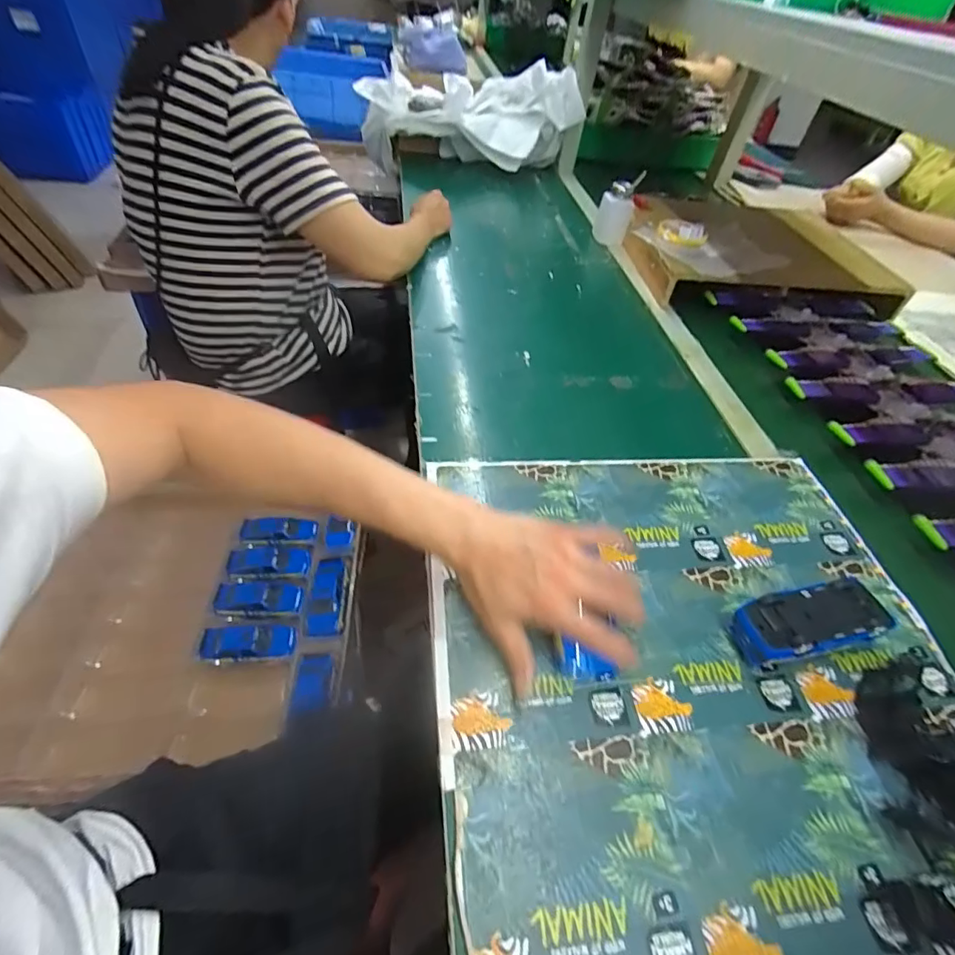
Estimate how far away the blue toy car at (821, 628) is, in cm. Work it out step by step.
Edges: (730, 639), (882, 604)
True size ≈ 13.4 cm
Apparent size = √((882 - 730)² + (639 - 604)²) = 156 px
Focal length ≈ 490 px
Depth = focal length · true size / apparent size = 490 · 13.4 / 156 = 42.1 cm
